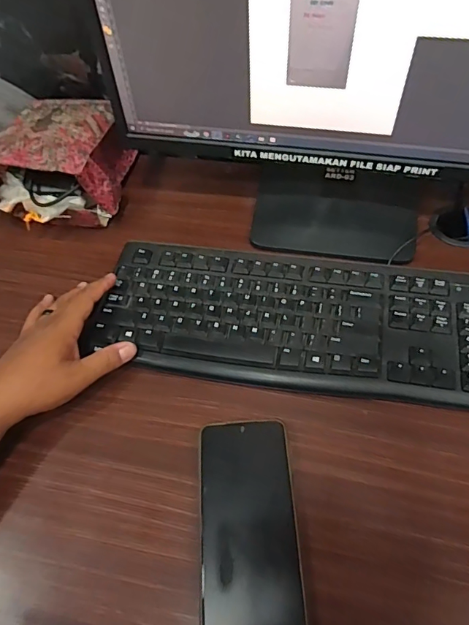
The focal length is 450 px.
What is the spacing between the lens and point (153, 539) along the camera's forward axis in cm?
36.3

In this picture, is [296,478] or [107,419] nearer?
[296,478]

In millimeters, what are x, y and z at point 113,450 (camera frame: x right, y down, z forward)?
(-110, 126, 411)

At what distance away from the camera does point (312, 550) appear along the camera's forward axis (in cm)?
34.8

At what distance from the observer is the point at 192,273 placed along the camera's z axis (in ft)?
1.610

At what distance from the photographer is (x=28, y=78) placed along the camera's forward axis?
24.07 inches

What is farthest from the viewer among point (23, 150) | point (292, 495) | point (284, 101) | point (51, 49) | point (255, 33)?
point (51, 49)

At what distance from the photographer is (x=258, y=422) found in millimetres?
396

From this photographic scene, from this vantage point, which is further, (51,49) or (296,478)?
(51,49)

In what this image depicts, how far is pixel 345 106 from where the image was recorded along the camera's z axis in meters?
0.438

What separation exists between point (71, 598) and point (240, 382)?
221 millimetres

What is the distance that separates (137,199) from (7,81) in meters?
0.251

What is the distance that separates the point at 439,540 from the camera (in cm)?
34.6

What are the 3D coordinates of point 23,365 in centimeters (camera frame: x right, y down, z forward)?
(-18.2, 4.6, 39.1)

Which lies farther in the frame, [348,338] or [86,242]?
[86,242]

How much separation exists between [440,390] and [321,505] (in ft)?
0.482

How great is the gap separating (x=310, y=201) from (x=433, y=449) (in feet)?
1.029

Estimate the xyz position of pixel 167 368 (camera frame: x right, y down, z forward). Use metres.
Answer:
(-0.066, 0.056, 0.447)

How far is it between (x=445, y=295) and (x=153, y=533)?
1.148 ft

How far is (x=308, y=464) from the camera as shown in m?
0.384

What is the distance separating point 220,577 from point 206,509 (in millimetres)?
49

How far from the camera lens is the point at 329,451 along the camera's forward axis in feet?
1.276

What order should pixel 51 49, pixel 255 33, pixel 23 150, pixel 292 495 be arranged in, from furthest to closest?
1. pixel 51 49
2. pixel 23 150
3. pixel 255 33
4. pixel 292 495
